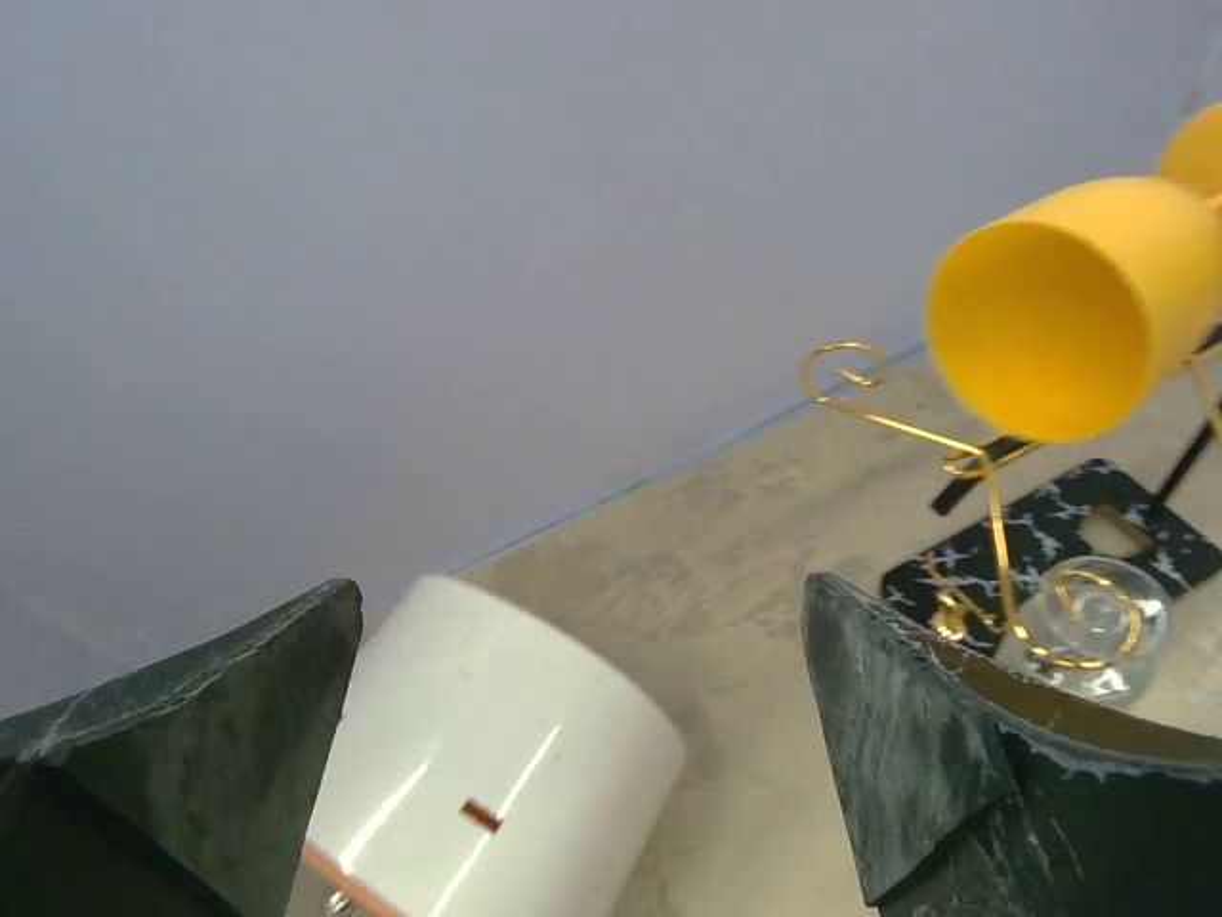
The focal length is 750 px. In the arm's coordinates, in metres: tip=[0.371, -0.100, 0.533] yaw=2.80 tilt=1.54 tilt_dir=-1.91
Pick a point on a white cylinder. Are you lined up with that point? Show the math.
White cylinder: pixel (503, 772)
Going straight down, the gripper lands: below the picture
Error right in the picture ≈ -0.103 m
Error up in the picture ≈ 0.057 m
Picture right, in the arm's axes = (cos(yaw), sin(yaw)) = (cos(2.80), sin(2.80)) = (-0.942, 0.335)
Picture up, in the arm's axes = (-sin(yaw), cos(yaw)) = (-0.335, -0.942)
Move = error right × picture right + error up × picture up = -0.103 × (-0.942, 0.335) + 0.057 × (-0.335, -0.942) = (0.078, -0.088) m
New position = tip + move = (0.371, -0.100) + (0.078, -0.088) = (0.449, -0.188) m
Length of the move = √(0.078² + (-0.088)²) = 0.118 m
Lined up (within 0.02 m)? 0.118 ≥ 0.02, so no
